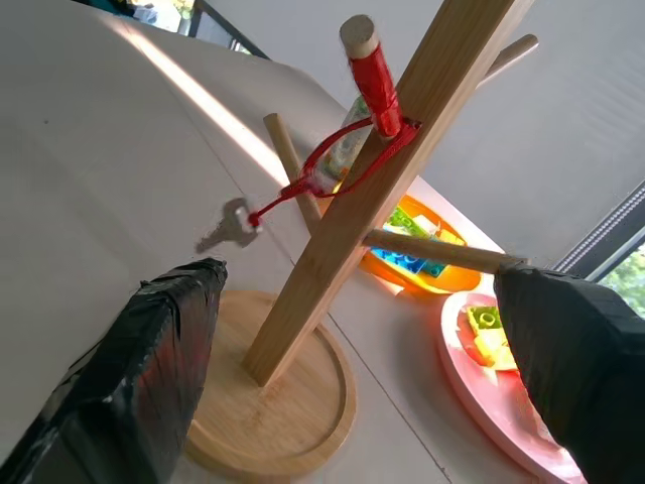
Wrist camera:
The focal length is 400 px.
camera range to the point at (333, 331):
30.3 centimetres
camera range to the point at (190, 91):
50.5 centimetres
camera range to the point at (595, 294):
7.2 centimetres
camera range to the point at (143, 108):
42.0 centimetres
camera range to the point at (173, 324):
7.0 centimetres
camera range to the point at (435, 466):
24.7 centimetres
